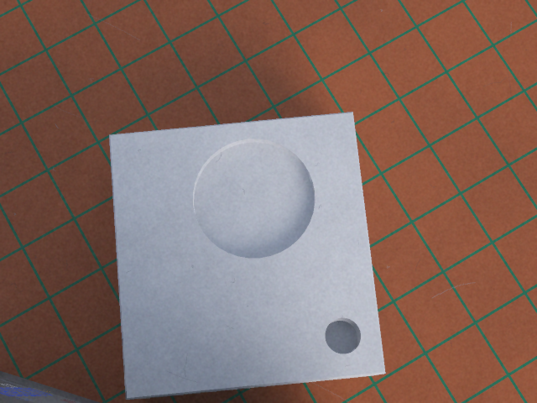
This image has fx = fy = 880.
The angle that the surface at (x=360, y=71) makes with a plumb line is 90 deg.
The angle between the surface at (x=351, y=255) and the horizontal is 0 deg.
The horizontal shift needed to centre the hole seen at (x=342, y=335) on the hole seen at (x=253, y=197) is 2 inches.
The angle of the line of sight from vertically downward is 12 deg.
